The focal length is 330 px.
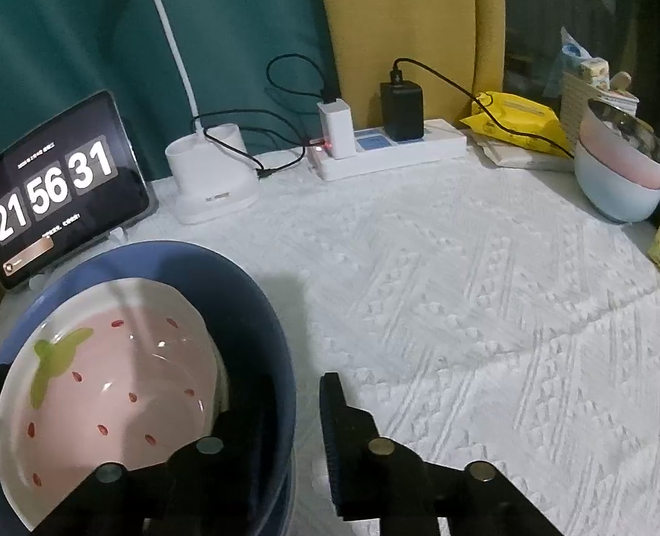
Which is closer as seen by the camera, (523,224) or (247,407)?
(247,407)

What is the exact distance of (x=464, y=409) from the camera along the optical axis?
0.176 meters

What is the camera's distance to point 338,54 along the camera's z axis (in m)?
0.331

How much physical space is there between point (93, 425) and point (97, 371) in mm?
30

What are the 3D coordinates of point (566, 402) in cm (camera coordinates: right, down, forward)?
(15.6, 8.1, 16.3)

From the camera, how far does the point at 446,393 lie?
185 mm

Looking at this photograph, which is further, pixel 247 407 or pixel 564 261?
pixel 564 261

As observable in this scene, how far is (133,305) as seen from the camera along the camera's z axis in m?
0.133

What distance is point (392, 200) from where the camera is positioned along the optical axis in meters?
0.326

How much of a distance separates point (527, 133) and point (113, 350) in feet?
1.403

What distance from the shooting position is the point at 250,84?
350 millimetres

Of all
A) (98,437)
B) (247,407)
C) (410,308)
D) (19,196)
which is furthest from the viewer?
(19,196)

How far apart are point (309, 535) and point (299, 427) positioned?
2.59 inches

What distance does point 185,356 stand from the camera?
134mm

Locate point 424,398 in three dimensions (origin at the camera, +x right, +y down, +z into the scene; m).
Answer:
(0.058, 0.077, 0.185)

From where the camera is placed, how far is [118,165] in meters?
0.323

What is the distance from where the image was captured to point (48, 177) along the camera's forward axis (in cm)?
28.7

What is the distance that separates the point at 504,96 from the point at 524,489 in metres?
0.420

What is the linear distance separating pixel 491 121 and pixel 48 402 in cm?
46.1

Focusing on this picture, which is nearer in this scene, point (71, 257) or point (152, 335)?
point (152, 335)

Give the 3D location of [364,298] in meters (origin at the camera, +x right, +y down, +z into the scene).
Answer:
(0.025, 0.022, 0.245)

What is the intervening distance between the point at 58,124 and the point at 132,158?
0.389 ft

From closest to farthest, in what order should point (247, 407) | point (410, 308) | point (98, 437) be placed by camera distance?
point (247, 407) < point (98, 437) < point (410, 308)
